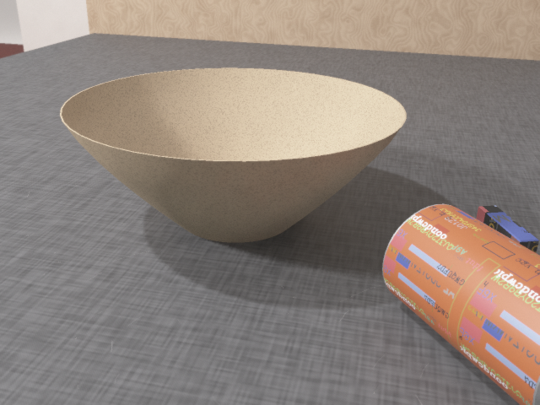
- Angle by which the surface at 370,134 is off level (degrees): 52°
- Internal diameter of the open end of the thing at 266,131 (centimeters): 25 cm
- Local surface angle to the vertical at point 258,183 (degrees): 36°
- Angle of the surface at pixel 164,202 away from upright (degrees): 41°
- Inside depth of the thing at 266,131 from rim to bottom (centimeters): 9 cm
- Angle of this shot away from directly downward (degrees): 65°
